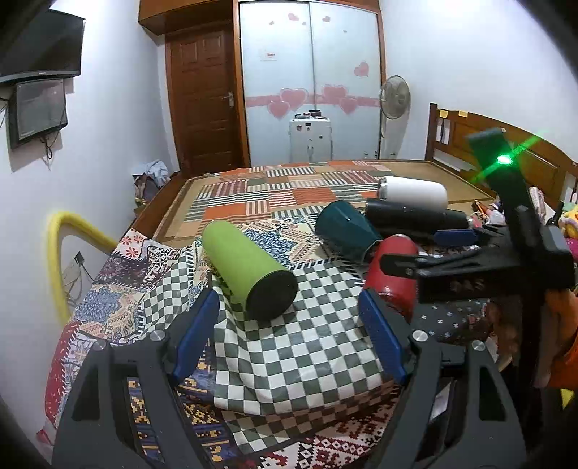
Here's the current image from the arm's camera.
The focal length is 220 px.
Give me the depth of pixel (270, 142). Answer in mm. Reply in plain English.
Measured from the camera, pixel (270, 142) is 2118 mm away.
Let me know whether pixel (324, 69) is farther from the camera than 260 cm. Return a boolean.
false
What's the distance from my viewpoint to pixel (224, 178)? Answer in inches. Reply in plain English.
Pixel (224, 178) appears at a camera distance of 49.6 in.
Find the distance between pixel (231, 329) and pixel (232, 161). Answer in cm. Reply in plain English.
The vector from pixel (231, 329) to pixel (232, 161) has a length of 275.7 cm.
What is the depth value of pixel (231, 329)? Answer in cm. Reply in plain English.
Pixel (231, 329) is at a depth of 20.3 cm.
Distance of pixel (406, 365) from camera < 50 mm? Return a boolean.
false
